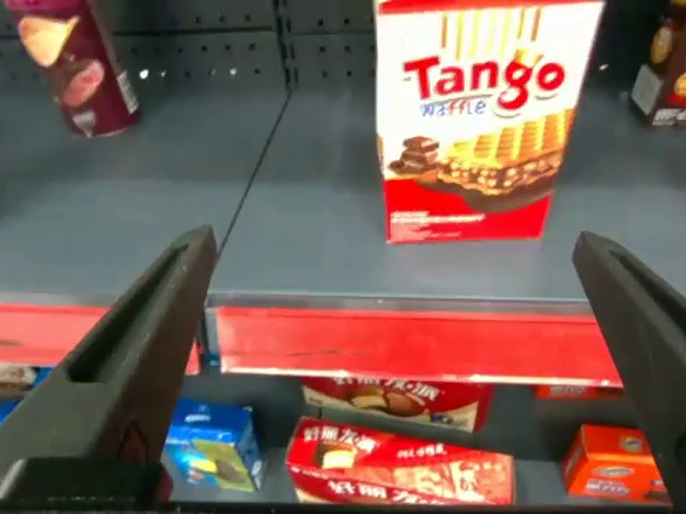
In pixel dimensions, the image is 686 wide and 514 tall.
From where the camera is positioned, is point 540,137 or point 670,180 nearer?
point 540,137

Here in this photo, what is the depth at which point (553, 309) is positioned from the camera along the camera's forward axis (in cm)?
25.9

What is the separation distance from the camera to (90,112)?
42.6 cm

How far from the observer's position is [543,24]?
0.227 m

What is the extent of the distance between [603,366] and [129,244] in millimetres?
310

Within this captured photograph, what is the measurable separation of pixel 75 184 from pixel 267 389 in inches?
16.64

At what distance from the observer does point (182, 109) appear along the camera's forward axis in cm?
47.2

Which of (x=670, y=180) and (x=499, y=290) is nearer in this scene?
(x=499, y=290)

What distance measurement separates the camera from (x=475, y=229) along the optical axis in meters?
0.307

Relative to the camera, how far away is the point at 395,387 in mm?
608

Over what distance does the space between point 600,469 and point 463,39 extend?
51.1 centimetres

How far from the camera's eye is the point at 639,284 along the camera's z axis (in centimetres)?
9.9

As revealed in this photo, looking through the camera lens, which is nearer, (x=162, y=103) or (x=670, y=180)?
(x=670, y=180)

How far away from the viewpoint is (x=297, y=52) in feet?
1.545

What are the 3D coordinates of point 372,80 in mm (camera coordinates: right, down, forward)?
(31, -184, 485)

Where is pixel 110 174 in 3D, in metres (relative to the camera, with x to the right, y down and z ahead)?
(-0.192, -0.068, 0.395)

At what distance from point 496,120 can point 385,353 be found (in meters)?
0.149

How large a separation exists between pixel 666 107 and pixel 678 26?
0.206ft

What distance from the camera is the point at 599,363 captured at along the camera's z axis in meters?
0.252

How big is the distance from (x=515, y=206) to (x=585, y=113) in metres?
0.193

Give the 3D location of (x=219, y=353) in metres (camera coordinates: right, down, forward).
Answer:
(-0.075, 0.059, 0.289)

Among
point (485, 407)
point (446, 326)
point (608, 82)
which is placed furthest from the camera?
point (485, 407)

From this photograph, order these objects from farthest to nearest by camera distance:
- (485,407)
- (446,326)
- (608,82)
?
(485,407), (608,82), (446,326)
